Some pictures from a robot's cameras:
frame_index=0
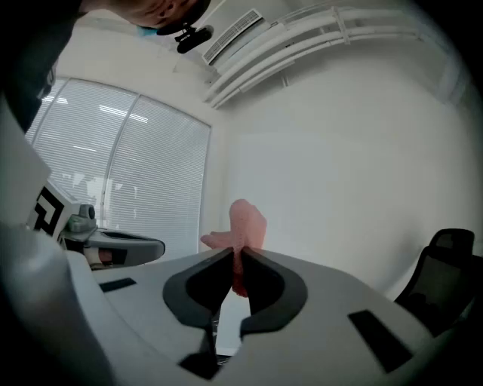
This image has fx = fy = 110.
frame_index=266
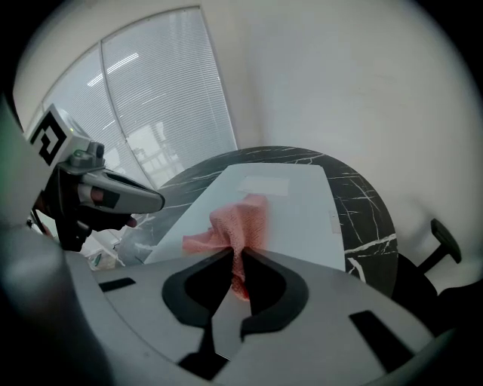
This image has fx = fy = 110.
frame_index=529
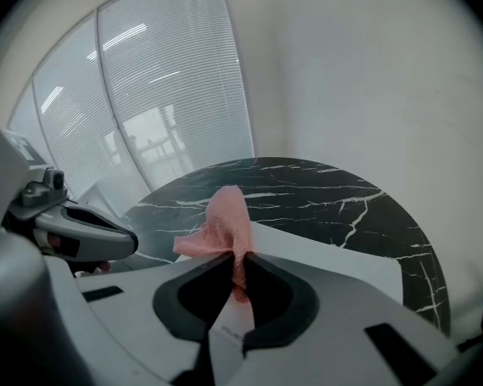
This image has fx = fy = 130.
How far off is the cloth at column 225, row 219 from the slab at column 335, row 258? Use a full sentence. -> The distance separating the slab at column 335, row 258 and the cloth at column 225, row 219 is roughly 0.118 m.
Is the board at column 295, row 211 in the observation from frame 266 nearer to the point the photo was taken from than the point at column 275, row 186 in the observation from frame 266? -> Yes
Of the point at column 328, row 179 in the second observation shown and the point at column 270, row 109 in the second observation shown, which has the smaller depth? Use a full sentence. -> Of the two, the point at column 328, row 179 in the second observation shown and the point at column 270, row 109 in the second observation shown, the one nearest the camera is the point at column 328, row 179 in the second observation shown.
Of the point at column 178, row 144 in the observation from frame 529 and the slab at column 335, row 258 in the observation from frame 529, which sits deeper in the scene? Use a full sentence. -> Checking the point at column 178, row 144 in the observation from frame 529 against the slab at column 335, row 258 in the observation from frame 529, the farther from the camera turns out to be the point at column 178, row 144 in the observation from frame 529.
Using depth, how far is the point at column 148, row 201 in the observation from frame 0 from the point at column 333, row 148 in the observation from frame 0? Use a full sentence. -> As the crow flies, the point at column 148, row 201 in the observation from frame 0 to the point at column 333, row 148 in the observation from frame 0 is 1.813 m.
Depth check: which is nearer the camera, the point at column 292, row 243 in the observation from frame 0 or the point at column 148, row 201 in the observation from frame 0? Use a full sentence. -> Of the point at column 292, row 243 in the observation from frame 0 and the point at column 148, row 201 in the observation from frame 0, the shallower in depth is the point at column 292, row 243 in the observation from frame 0.
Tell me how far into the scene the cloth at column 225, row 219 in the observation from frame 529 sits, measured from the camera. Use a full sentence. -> The depth of the cloth at column 225, row 219 in the observation from frame 529 is 0.125 m.
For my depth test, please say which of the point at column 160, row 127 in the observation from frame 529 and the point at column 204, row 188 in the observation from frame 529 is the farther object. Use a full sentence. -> As for the point at column 160, row 127 in the observation from frame 529 and the point at column 204, row 188 in the observation from frame 529, the farther away is the point at column 160, row 127 in the observation from frame 529.
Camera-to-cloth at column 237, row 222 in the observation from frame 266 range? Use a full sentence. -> The picture puts the cloth at column 237, row 222 in the observation from frame 266 at a depth of 0.123 m.
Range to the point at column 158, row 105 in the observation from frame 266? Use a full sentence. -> As far as I can tell, the point at column 158, row 105 in the observation from frame 266 is 0.794 m from the camera.
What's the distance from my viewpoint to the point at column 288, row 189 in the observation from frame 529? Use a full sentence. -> The point at column 288, row 189 in the observation from frame 529 appears at a camera distance of 0.303 m.
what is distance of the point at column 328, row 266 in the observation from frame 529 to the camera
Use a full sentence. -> The camera sees the point at column 328, row 266 in the observation from frame 529 at a depth of 0.099 m.
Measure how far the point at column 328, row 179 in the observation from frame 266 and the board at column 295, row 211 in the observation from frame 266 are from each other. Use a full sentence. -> The point at column 328, row 179 in the observation from frame 266 and the board at column 295, row 211 in the observation from frame 266 are 0.210 m apart.
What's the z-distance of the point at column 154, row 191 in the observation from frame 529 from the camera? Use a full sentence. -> Seen from the camera, the point at column 154, row 191 in the observation from frame 529 lies at a depth of 0.438 m.
